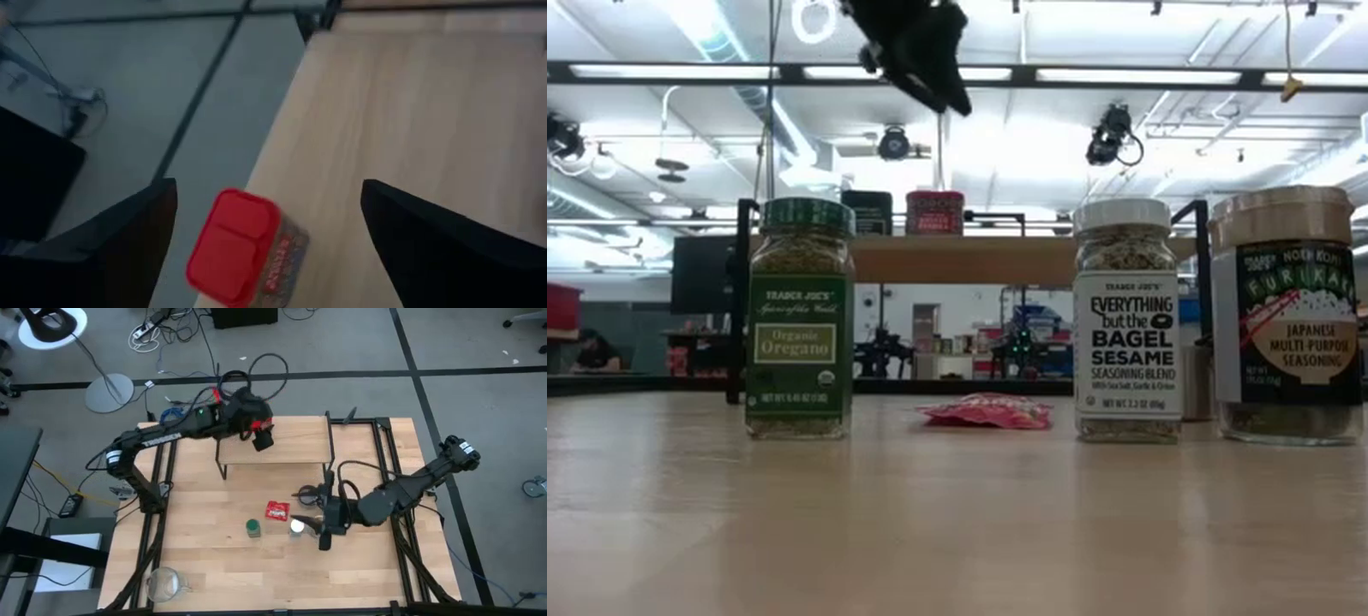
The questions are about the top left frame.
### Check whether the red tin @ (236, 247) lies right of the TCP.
nope

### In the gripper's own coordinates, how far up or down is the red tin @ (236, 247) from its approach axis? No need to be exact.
down by 63 mm

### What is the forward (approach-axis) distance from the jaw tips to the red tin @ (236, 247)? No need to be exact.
48 mm

